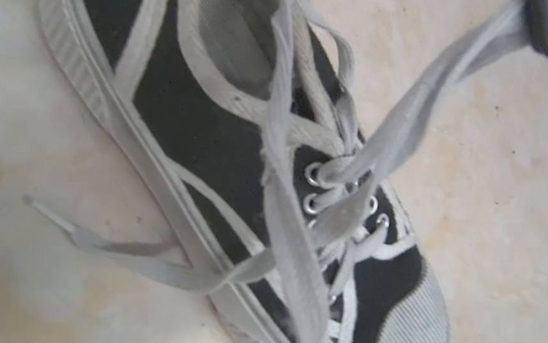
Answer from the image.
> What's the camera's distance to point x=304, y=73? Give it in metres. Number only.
0.142
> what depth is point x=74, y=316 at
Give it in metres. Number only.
0.164
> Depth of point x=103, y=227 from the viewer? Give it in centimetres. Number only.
17.3
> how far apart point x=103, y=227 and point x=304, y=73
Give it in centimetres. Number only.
9.9
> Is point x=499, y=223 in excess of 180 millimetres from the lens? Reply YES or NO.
YES
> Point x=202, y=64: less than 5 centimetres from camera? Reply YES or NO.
NO
